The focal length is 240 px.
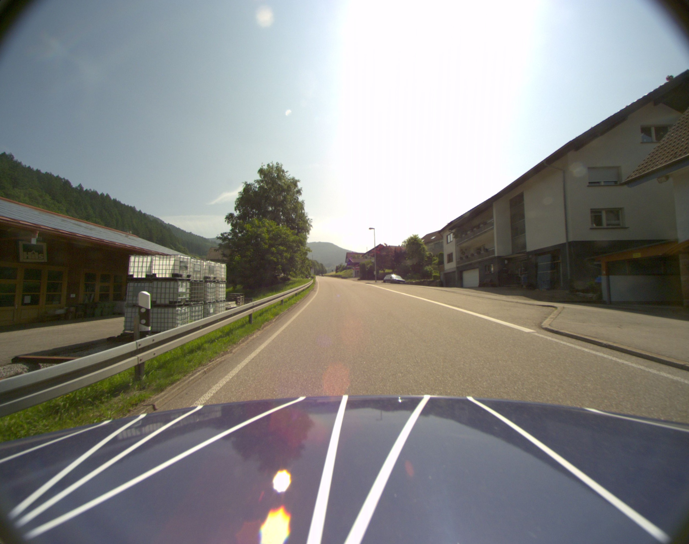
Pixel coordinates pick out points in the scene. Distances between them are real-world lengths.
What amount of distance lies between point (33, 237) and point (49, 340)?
507cm

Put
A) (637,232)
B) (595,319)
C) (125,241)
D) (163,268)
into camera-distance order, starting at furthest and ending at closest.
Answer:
(125,241) → (637,232) → (163,268) → (595,319)

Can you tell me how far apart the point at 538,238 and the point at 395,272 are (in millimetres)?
30618

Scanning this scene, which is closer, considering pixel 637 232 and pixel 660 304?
pixel 660 304

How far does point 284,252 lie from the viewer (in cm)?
2810

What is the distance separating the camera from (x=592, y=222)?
615 inches

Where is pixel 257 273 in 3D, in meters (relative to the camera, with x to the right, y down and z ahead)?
(-9.65, -0.07, 26.49)

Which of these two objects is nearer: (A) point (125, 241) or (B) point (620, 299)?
(B) point (620, 299)

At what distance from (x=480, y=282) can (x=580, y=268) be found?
956 centimetres

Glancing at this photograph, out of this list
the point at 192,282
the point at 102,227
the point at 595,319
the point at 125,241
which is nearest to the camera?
the point at 595,319

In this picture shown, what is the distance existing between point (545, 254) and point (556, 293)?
4150 mm

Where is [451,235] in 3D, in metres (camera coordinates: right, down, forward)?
(14.89, -5.54, 34.04)

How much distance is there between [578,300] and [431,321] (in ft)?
36.2

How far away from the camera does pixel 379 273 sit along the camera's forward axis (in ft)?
169

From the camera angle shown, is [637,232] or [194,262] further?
[637,232]

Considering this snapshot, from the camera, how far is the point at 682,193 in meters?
9.21

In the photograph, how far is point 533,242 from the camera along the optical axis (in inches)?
741

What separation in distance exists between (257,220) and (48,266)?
17683 mm

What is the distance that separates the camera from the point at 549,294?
15.4m

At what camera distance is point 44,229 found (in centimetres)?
1230

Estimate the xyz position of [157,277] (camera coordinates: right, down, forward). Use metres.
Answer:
(-8.22, 0.13, 10.55)

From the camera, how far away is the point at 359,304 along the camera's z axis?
13072 millimetres

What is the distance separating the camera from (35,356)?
8528 mm
